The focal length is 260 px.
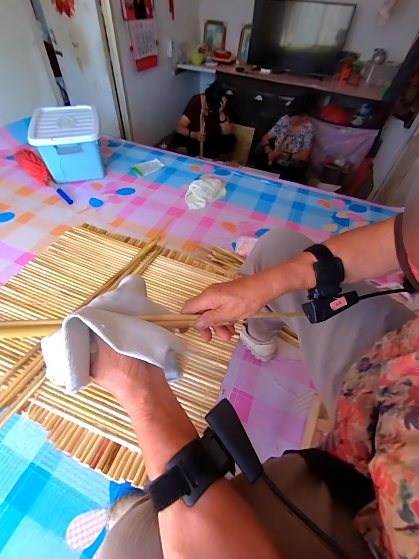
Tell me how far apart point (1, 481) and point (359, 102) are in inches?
105.57

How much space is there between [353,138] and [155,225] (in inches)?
73.24

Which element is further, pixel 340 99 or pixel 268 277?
pixel 340 99

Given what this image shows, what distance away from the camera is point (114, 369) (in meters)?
0.282

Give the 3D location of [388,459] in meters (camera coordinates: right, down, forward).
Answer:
(0.150, 0.150, 0.234)

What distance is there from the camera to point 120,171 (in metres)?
1.353

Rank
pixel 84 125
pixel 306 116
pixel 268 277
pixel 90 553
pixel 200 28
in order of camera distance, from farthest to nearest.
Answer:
pixel 200 28, pixel 306 116, pixel 84 125, pixel 90 553, pixel 268 277

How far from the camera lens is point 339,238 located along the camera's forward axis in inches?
13.55

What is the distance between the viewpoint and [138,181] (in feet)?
4.179

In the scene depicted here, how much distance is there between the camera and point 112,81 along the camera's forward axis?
1853mm

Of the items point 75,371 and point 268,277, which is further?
point 268,277

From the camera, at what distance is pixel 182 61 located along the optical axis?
83.69 inches

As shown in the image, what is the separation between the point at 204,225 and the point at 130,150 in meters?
0.745

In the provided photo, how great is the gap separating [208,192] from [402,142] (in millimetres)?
1287

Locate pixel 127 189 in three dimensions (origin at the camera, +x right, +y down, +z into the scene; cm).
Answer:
(-39.5, -44.2, 123.2)

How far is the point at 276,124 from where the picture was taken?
2014mm

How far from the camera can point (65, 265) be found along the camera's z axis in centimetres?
61.6

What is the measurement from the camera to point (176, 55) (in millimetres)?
2057

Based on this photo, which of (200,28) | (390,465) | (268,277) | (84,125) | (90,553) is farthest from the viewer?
(200,28)

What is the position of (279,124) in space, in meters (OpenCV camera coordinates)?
(0.569, -1.255, 1.985)

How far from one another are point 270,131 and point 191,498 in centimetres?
235.8

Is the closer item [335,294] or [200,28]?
[335,294]

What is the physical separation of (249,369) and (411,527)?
1.890ft
